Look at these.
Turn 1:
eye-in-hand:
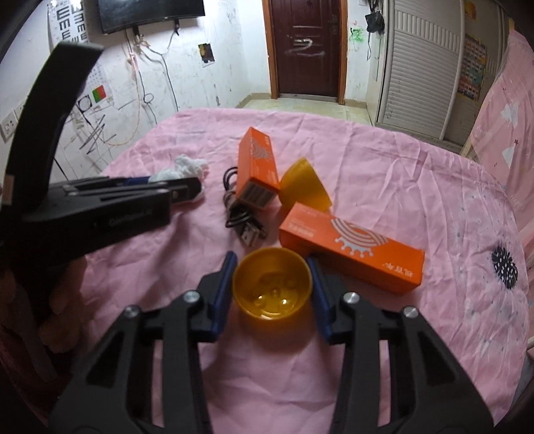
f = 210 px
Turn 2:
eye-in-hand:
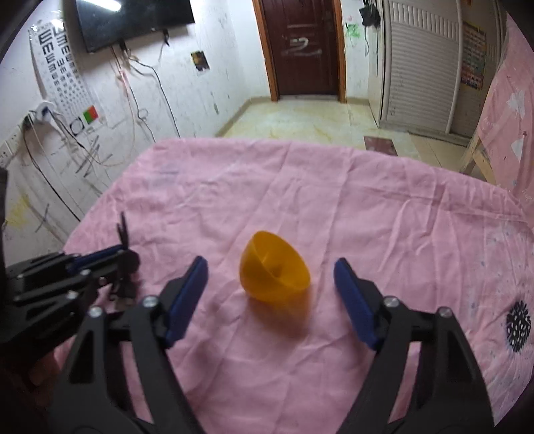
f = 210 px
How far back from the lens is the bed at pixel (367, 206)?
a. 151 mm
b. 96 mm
a
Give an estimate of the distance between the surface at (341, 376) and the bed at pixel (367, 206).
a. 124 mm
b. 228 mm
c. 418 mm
a
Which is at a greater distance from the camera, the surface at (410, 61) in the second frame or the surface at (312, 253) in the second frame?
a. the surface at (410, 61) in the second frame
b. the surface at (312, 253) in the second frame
a
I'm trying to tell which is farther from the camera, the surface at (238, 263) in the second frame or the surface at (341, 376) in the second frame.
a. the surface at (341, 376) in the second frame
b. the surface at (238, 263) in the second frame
b
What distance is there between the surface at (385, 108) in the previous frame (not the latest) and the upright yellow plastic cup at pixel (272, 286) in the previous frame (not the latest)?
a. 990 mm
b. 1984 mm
b
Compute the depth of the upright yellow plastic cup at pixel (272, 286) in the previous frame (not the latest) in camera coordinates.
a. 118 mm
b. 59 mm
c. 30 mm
a
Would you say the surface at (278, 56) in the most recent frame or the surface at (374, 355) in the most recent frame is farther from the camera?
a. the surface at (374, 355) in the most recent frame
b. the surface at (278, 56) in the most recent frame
b
